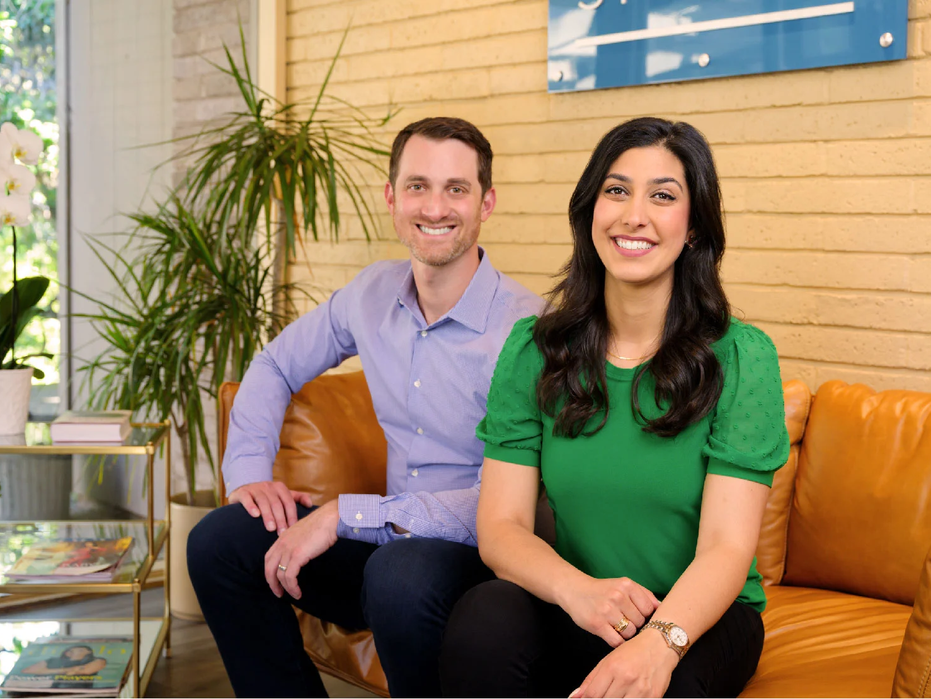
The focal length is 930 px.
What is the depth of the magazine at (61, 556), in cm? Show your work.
Opposite edges: (7, 570), (119, 562)
Real size ≈ 27.4 cm
Apparent size = √((119 - 7)² + (570 - 562)²) = 112 px
Depth = focal length · real size / apparent size = 930 · 27.4 / 112 = 227.5 cm
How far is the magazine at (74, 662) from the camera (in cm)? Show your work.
Opposite edges: (14, 665), (129, 666)
Real size ≈ 27.9 cm
Apparent size = √((129 - 14)² + (666 - 665)²) = 115 px
Depth = focal length · real size / apparent size = 930 · 27.9 / 115 = 225.6 cm
